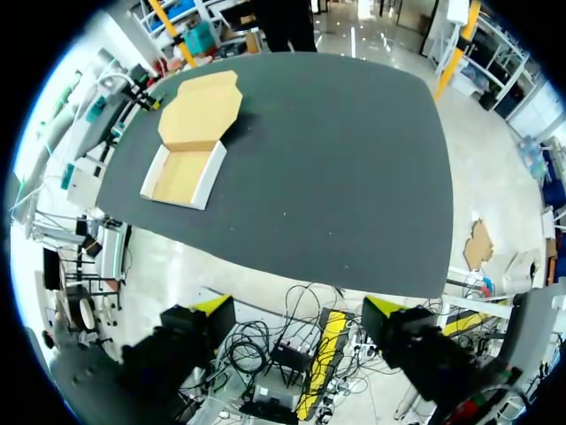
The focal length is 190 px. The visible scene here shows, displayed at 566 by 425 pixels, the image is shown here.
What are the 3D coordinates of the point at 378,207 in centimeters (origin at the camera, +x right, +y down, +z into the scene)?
(15.0, -3.5, 31.1)

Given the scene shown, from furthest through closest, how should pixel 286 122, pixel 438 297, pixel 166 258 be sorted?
pixel 166 258 → pixel 286 122 → pixel 438 297

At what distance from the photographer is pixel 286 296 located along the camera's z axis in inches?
39.47

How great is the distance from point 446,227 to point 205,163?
53.7 cm

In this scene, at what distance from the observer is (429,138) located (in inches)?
12.91

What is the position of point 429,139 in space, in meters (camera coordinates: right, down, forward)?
(0.325, -0.214, 0.328)

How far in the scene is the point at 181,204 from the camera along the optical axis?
337 mm

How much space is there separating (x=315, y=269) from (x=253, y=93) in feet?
1.55

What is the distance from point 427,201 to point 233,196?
390 millimetres

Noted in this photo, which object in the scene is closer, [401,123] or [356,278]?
[356,278]

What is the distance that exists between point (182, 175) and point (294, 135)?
0.27m

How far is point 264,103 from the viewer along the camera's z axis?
15.22 inches

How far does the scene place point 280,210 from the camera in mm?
328

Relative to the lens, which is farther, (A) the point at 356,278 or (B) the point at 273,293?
(B) the point at 273,293

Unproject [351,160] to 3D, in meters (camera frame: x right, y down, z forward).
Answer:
(0.108, -0.129, 0.333)

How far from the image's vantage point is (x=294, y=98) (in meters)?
0.38

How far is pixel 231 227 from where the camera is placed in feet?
1.09

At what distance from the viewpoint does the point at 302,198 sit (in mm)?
328

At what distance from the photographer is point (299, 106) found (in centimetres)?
37.3

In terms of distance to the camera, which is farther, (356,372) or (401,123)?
(356,372)

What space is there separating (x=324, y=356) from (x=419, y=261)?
3.003ft

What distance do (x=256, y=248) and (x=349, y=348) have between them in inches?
38.65

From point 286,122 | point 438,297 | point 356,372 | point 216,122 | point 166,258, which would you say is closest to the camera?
point 438,297
